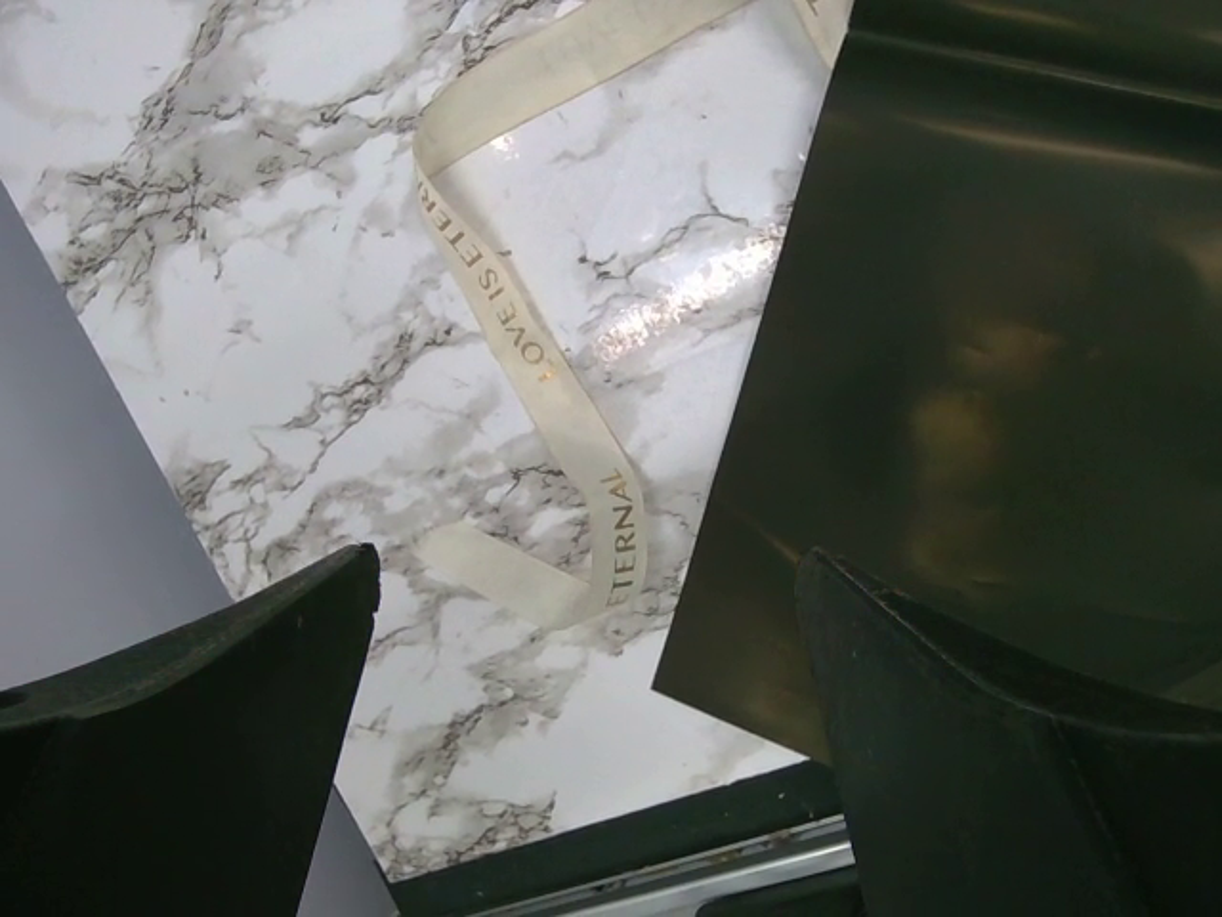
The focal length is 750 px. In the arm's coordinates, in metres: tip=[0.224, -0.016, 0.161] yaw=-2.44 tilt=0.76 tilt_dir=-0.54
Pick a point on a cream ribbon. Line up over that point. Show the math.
Cream ribbon: pixel (541, 71)
Where the gripper would land: (714, 453)
Offset right in the picture ≈ -0.065 m
Offset up in the picture ≈ 0.143 m
Picture right, in the arm's axes = (cos(yaw), sin(yaw)) = (cos(-2.44), sin(-2.44)) = (-0.764, -0.645)
Picture up, in the arm's axes = (-sin(yaw), cos(yaw)) = (0.645, -0.764)
Move = offset right × picture right + offset up × picture up = -0.065 × (-0.764, -0.645) + 0.143 × (0.645, -0.764) = (0.142, -0.067) m
Goal = tip + move = (0.224, -0.016) + (0.142, -0.067) = (0.366, -0.083) m
Length of the move = √(0.142² + (-0.067)²) = 0.157 m
Lined up before the move (within 0.02 m)? 0.157 ≥ 0.02, so no
